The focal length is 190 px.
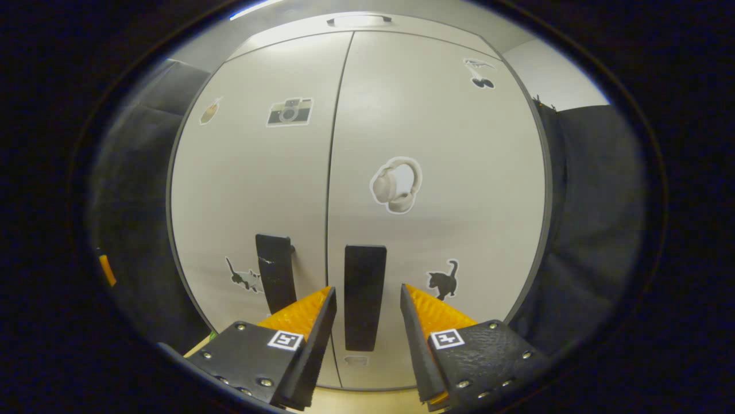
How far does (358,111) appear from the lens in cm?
13.3

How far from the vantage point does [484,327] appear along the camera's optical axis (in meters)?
0.060

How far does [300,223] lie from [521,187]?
8.42 inches

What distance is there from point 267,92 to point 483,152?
0.222 meters

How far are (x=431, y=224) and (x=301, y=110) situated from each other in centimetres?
15.8

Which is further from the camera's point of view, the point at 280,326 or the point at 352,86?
the point at 352,86

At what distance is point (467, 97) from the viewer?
132mm

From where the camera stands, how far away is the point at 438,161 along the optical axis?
136 millimetres

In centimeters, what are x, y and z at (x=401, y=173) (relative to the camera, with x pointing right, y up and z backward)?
(2.5, 3.3, -13.7)

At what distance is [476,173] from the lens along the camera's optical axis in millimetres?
137

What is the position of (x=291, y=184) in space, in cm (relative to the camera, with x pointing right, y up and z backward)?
(-6.2, 2.5, -13.6)

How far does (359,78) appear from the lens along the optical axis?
130mm

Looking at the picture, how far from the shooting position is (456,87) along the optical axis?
0.131 m

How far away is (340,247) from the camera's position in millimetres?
140

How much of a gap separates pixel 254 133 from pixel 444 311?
0.221 m

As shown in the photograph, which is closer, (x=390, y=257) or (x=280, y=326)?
(x=280, y=326)

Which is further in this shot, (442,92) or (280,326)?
(442,92)

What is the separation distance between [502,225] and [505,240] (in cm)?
1.8

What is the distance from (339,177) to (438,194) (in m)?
0.079

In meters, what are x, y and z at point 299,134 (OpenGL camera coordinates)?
(-0.058, 0.073, -0.133)

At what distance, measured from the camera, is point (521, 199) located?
14.0cm
